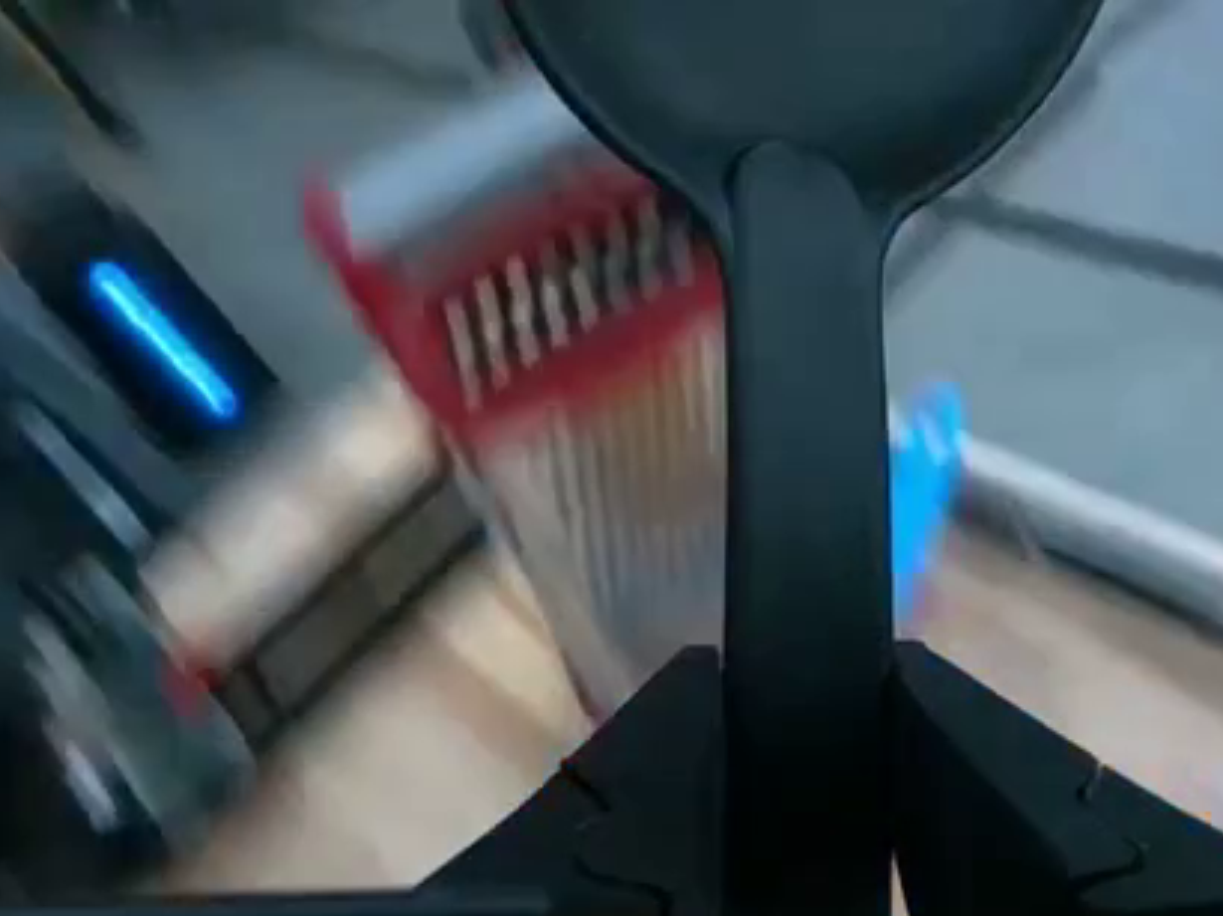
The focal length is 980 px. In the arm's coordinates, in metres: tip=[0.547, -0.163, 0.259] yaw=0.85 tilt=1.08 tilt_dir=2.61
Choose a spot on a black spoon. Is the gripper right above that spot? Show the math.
Black spoon: at (803, 108)
Spot straight below the gripper: (820, 702)
Offset right in the image ≈ 0.011 m
Offset up in the image ≈ 0.057 m
Image right, in the arm's axes = (cos(yaw), sin(yaw)) = (cos(0.85), sin(0.85)) = (0.660, 0.751)
Image up, in the arm's axes = (-sin(yaw), cos(yaw)) = (-0.751, 0.660)
Move = offset right × image right + offset up × image up = 0.011 × (0.660, 0.751) + 0.057 × (-0.751, 0.660) = (-0.036, 0.046) m
Target = tip + move = (0.547, -0.163) + (-0.036, 0.046) = (0.511, -0.117) m
Length of the move = √((-0.036)² + 0.046²) = 0.058 m
Lined up (within 0.02 m)? 0.058 ≥ 0.02, so no
